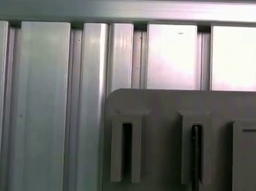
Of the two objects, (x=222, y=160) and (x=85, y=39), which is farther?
(x=85, y=39)

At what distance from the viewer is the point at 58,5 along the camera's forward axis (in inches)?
7.63

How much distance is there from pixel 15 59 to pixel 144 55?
0.080 m

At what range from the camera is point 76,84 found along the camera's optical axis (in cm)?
19.1

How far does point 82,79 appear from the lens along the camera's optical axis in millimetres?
190

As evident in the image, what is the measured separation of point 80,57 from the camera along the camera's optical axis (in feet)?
0.629

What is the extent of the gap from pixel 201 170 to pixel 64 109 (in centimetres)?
8.9

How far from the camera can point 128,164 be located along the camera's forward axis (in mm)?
170

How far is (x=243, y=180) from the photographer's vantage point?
0.526ft

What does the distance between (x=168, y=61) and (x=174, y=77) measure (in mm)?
10

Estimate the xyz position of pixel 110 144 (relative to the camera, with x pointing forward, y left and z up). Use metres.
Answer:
(0.183, 0.010, -0.029)

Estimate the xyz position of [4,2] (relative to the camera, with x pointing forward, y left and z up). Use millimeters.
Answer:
(198, 76, 57)

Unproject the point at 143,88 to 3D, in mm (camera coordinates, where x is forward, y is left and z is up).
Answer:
(186, -10, 4)

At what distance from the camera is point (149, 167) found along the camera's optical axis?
176mm

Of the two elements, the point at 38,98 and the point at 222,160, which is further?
the point at 38,98

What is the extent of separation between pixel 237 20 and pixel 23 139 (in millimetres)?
149

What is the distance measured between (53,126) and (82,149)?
0.023m

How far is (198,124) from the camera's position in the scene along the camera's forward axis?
15.6 centimetres

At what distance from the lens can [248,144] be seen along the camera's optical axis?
6.39 inches

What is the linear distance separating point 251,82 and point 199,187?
0.070m
